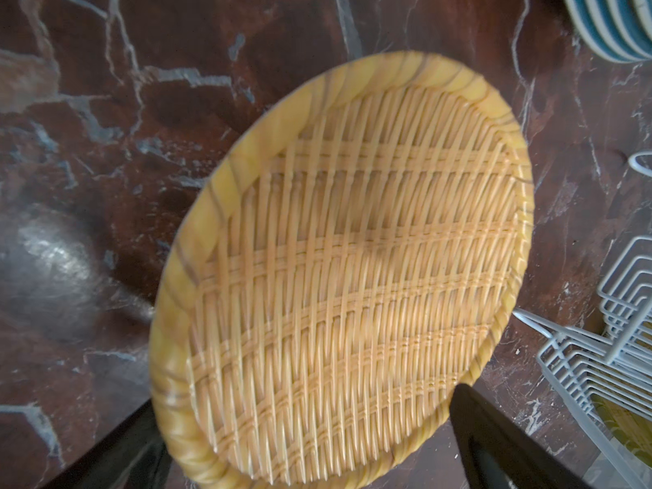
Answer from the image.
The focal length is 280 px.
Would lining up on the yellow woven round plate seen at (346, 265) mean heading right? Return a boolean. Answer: True
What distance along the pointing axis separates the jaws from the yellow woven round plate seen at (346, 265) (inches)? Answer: 1.3
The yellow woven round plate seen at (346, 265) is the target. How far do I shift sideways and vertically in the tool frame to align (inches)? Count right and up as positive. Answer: (0.5, 1.2)
